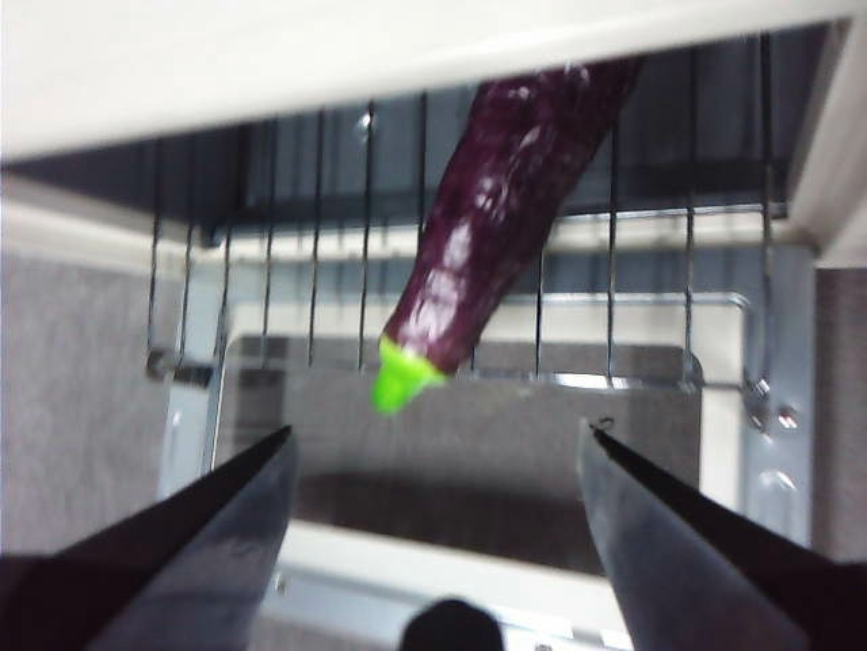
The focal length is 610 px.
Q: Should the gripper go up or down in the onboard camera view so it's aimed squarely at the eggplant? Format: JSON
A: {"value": "up"}
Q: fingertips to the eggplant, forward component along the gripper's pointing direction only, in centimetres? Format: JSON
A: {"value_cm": 6.6}
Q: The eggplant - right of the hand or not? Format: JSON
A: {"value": true}
